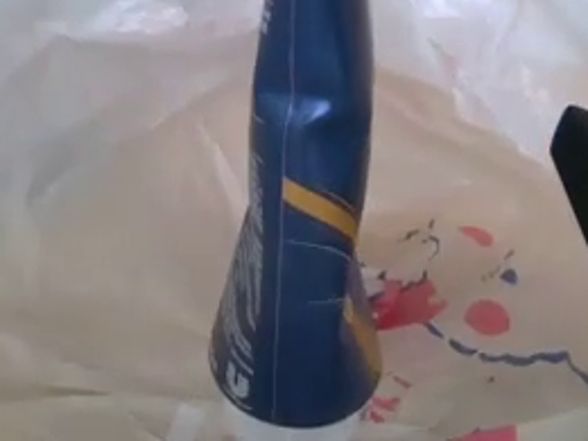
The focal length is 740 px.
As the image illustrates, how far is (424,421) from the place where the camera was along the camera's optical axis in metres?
0.263

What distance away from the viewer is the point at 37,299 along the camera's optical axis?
264 mm

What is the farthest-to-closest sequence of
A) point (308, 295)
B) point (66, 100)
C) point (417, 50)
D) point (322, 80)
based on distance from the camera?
1. point (417, 50)
2. point (66, 100)
3. point (308, 295)
4. point (322, 80)

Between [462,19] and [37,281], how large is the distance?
0.182m

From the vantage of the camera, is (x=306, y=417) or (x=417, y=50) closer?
(x=306, y=417)

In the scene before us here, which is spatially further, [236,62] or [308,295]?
[236,62]

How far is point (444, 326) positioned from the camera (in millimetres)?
301

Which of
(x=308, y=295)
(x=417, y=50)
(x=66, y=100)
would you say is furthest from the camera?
(x=417, y=50)

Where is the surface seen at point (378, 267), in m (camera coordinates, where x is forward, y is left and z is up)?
(0.327, -0.035, -0.020)

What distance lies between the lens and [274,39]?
163mm

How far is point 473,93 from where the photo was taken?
27.7cm

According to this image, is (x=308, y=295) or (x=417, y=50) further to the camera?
(x=417, y=50)

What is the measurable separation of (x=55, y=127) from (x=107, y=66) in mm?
29

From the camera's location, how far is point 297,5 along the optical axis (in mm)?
156

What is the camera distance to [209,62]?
0.250 meters

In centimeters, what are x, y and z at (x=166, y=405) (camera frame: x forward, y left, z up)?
(26.1, 4.6, -6.5)

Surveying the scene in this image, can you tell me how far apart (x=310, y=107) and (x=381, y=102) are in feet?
0.457

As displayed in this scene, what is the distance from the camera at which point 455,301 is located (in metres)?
0.311

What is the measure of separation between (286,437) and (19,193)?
0.123 meters

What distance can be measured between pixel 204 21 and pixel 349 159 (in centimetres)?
8.7

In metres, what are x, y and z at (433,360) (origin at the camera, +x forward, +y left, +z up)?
(0.287, -0.051, -0.052)

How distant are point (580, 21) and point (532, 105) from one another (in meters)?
0.033

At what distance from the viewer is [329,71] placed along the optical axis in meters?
0.161
